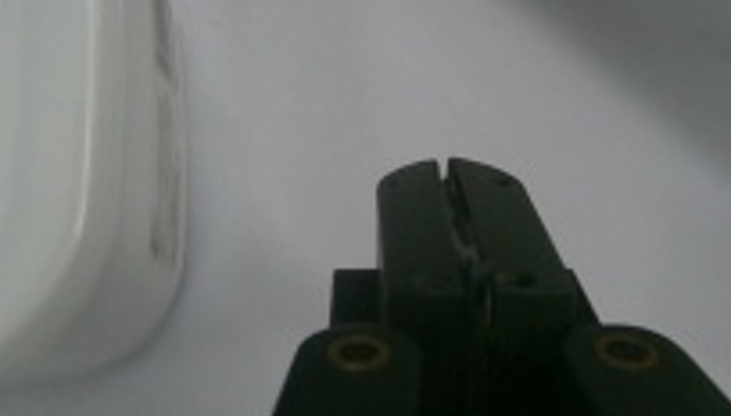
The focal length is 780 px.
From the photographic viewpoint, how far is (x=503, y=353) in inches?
3.14

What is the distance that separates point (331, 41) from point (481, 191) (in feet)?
0.34

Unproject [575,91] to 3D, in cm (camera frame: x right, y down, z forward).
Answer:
(5.2, -2.9, 19.0)

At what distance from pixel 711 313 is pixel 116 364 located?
137mm

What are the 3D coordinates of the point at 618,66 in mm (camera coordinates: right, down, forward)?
(63, -35, 191)

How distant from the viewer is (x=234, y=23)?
0.668 ft

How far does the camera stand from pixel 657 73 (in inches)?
7.45

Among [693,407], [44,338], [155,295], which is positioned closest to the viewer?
[693,407]

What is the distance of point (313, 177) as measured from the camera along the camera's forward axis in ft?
0.63

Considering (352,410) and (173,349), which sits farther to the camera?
(173,349)

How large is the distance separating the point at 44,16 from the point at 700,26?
0.15m

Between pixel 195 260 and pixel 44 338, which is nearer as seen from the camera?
pixel 44 338

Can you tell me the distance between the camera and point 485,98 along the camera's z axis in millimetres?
192

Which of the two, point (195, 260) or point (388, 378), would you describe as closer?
point (388, 378)

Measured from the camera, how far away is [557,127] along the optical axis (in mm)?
189

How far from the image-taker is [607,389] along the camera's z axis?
0.07 m

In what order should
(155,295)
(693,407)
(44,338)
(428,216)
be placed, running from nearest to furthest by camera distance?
(693,407) < (428,216) < (44,338) < (155,295)

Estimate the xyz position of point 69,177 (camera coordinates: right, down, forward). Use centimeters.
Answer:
(-4.8, -0.5, 12.6)

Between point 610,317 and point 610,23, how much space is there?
2.88 inches

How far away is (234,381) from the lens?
0.18m

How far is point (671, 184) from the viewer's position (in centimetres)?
18.3

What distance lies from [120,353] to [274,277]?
0.126ft

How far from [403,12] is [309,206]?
0.06m
